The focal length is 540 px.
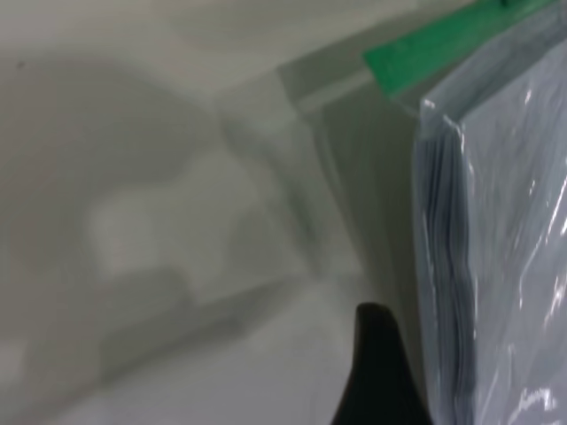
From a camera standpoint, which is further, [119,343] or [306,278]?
[306,278]

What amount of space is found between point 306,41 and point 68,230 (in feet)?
0.293

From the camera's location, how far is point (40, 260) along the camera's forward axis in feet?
0.416

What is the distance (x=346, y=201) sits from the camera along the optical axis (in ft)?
0.585

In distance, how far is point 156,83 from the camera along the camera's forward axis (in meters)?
0.139

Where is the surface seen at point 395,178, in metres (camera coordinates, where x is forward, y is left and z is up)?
(0.189, -0.037, 0.014)

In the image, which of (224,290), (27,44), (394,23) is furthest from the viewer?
(394,23)

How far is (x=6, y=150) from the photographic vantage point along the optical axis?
0.399 ft

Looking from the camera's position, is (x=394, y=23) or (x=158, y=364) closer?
(x=158, y=364)

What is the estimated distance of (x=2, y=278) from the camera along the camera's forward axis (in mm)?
123

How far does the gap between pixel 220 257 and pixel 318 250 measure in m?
0.035

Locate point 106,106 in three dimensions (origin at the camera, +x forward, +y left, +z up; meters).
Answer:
(0.132, 0.044, 0.027)

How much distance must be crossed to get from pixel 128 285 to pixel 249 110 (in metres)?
0.059

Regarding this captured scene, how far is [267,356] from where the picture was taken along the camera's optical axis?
16.1 centimetres

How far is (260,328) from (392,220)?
0.062 metres

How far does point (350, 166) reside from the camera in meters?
0.178

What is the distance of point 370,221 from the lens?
0.184m

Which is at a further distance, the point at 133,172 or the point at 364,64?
the point at 364,64

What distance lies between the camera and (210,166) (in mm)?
148

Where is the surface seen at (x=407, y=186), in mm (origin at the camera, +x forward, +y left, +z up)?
(192, -42, 12)

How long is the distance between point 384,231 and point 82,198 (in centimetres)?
10.0

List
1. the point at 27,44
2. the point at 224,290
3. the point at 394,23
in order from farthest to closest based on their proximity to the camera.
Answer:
1. the point at 394,23
2. the point at 224,290
3. the point at 27,44

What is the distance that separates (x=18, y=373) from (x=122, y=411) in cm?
2.7
